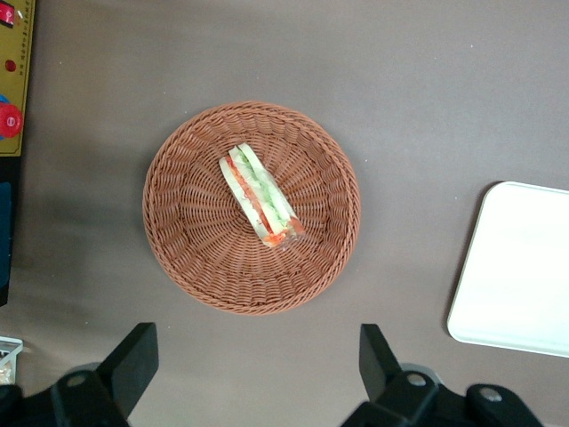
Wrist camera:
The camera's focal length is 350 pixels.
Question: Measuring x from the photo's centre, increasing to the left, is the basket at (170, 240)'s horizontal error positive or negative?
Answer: Positive

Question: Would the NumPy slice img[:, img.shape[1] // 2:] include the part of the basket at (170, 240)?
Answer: No

